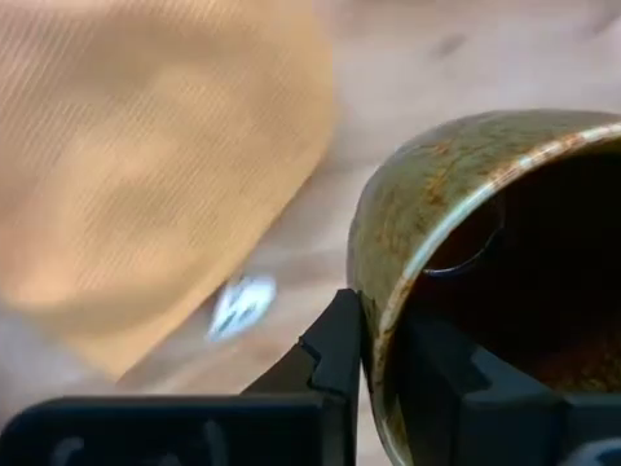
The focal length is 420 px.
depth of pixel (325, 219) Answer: roughly 32 centimeters
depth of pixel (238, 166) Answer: roughly 28 centimeters
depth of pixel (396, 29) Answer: roughly 31 centimeters
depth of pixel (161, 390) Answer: roughly 31 centimeters
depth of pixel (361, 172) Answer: roughly 32 centimeters
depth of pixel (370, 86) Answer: roughly 31 centimeters
